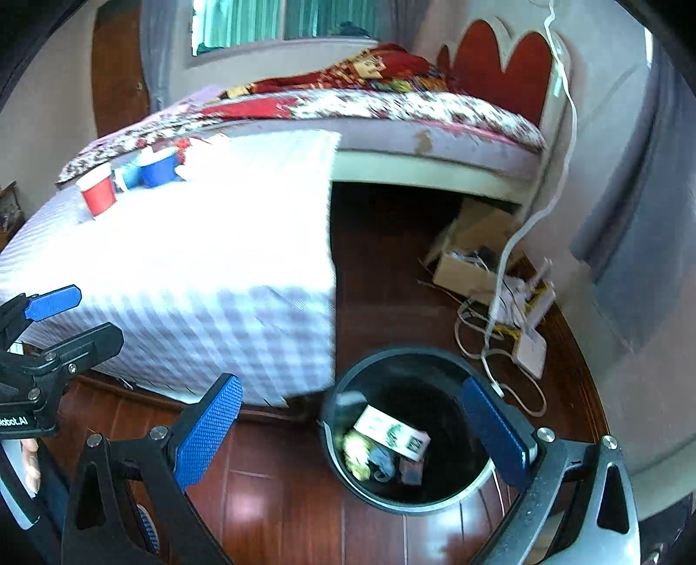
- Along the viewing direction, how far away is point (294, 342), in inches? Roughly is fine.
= 10
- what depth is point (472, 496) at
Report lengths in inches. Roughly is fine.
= 16
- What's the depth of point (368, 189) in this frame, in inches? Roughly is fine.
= 49
